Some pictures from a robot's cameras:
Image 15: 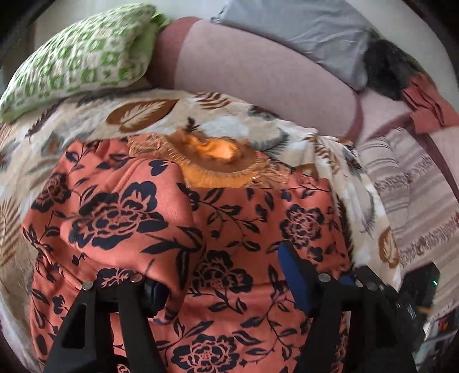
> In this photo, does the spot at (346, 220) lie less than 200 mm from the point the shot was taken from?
no
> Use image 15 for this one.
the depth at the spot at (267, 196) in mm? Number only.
281
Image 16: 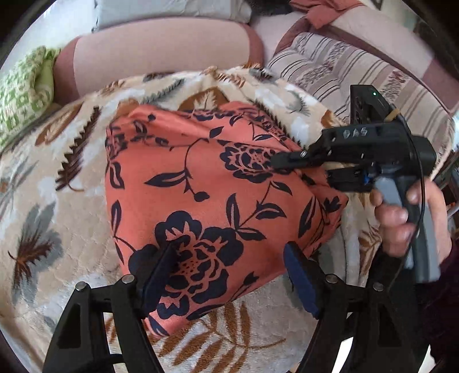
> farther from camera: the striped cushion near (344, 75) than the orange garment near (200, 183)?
yes
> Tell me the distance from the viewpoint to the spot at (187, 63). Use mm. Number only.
451
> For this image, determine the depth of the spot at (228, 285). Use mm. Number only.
113
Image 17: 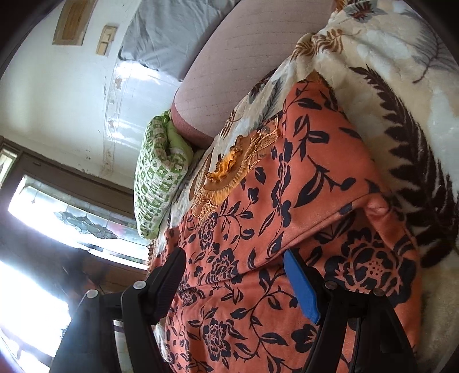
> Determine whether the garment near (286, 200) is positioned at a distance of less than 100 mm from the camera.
no
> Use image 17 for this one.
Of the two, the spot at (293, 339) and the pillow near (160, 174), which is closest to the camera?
spot at (293, 339)
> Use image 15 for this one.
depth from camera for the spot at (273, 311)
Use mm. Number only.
189
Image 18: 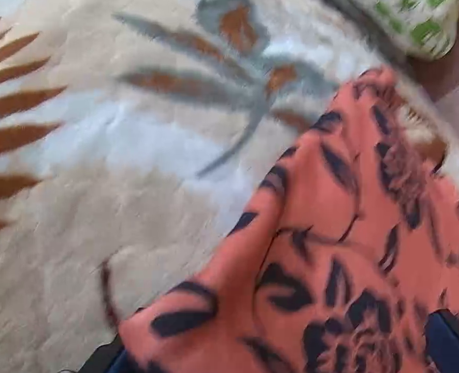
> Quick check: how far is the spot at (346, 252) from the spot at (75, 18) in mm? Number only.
188
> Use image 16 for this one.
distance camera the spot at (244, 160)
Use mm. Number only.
174
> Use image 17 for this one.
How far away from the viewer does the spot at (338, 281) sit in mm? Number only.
107
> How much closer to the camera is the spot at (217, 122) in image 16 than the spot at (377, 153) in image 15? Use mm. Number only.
277
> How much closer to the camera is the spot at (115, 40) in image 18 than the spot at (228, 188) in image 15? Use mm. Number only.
112
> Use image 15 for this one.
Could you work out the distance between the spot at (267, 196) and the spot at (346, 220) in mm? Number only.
206
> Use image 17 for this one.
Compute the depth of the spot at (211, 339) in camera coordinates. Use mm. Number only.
193
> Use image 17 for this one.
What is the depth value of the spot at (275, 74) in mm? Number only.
325
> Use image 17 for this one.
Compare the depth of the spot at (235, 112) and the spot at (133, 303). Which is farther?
spot at (235, 112)
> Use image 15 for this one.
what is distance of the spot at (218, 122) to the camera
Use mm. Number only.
358
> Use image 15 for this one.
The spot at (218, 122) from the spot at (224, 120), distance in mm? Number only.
19
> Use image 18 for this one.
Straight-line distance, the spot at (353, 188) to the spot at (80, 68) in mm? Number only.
146
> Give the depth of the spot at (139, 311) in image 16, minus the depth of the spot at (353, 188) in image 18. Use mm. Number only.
-88
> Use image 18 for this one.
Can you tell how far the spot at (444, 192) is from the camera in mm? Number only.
230
